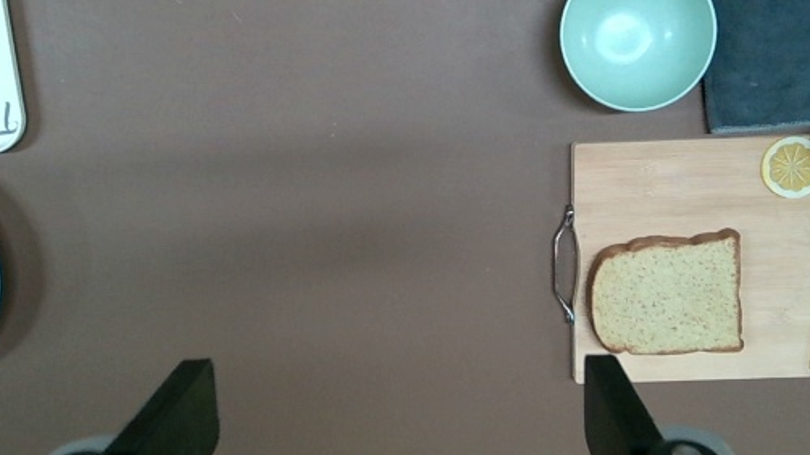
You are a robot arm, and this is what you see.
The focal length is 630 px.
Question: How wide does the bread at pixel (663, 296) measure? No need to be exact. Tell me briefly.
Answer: I'd say 140mm.

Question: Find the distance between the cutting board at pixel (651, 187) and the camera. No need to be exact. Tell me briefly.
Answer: It's about 587mm away.

